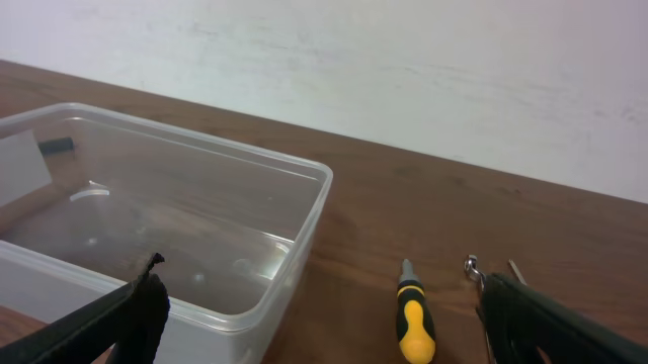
Query: For this image, determine the depth of the spot at (562, 70). Answer in millimetres.
Result: 488
Query: Is the spot at (181, 138) at less than 170 millimeters from the camera? Return a boolean.
Result: False
Query: Between the spot at (181, 138) and the spot at (562, 70), how far is it, in millimetres?
Result: 542
